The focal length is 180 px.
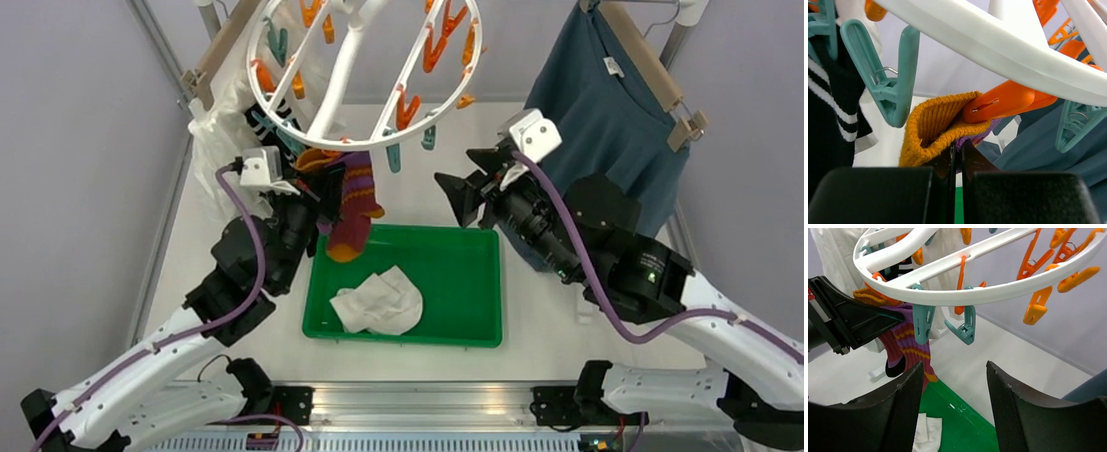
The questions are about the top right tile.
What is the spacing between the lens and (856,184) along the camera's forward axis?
3.3cm

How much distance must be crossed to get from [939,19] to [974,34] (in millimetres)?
13

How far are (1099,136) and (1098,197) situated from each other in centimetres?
13.8

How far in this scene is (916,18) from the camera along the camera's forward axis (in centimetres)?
6.3

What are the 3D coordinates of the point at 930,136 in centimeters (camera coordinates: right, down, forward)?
(-1.8, 1.4, 10.7)

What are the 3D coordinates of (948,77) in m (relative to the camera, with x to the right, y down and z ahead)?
(-0.047, -0.148, 0.763)

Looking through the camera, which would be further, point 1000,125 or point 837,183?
point 1000,125

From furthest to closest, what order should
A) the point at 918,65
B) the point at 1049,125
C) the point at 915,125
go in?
the point at 918,65
the point at 1049,125
the point at 915,125

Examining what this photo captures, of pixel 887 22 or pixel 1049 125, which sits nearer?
pixel 1049 125

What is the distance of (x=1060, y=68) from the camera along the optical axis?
0.219 feet

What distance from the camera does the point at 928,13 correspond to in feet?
0.20

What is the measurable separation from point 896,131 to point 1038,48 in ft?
1.86

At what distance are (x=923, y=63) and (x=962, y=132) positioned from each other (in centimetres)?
62.2

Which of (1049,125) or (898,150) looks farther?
(898,150)

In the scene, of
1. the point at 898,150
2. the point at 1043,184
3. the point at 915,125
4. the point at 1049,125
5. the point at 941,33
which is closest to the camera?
the point at 1043,184

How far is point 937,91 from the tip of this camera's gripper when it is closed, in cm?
66.7

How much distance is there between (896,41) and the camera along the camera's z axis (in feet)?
1.92

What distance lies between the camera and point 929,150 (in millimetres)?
89

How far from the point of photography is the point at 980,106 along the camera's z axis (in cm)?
10.3

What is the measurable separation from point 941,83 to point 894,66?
0.670 ft

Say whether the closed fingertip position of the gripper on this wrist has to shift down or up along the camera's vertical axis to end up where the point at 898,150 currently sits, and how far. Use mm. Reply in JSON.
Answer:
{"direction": "down", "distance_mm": 92}

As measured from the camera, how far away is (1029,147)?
0.50m

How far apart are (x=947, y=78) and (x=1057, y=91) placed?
71.0 cm

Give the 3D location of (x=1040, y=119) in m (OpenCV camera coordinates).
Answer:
(0.210, 0.019, 0.477)

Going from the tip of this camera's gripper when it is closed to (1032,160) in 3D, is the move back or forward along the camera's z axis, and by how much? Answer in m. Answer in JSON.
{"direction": "forward", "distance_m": 0.363}

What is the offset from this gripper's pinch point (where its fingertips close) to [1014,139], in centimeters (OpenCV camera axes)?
(16.0, 6.0, 38.3)

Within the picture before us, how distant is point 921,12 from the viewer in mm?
62
